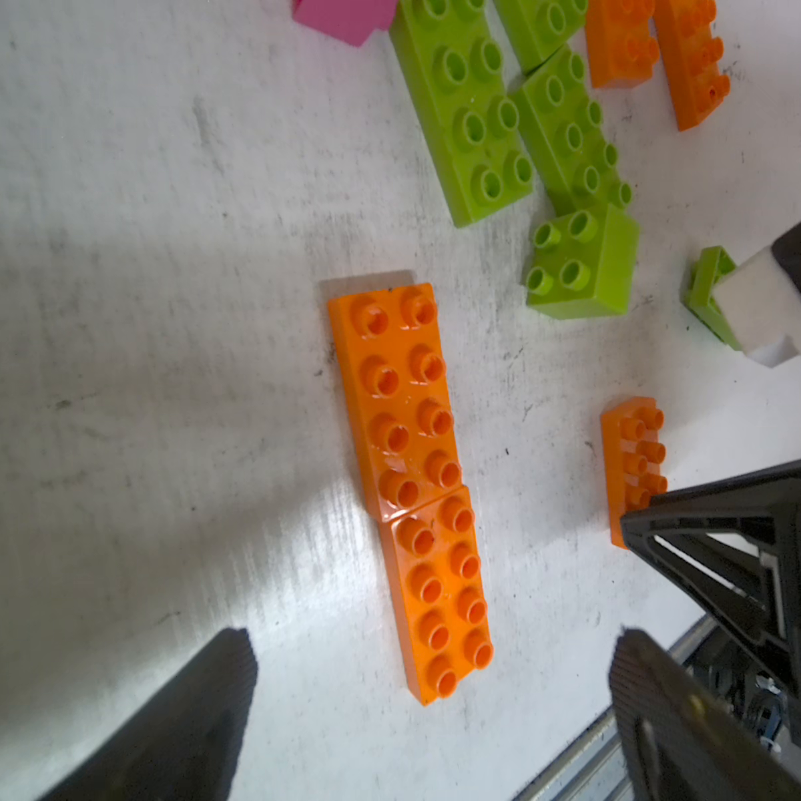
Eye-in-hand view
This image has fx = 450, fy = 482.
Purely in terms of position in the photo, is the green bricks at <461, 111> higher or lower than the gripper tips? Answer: The green bricks at <461, 111> is higher in the photo.
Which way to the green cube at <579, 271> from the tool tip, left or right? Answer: Right, as far as I can tell.
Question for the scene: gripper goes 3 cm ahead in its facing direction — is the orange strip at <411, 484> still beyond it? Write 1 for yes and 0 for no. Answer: 1
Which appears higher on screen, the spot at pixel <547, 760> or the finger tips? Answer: In the frame, the finger tips appear higher than the spot at pixel <547, 760>.
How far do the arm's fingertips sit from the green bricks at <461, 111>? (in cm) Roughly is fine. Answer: About 14 cm.
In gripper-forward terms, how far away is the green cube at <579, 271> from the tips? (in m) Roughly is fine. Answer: I'd say 0.09 m.
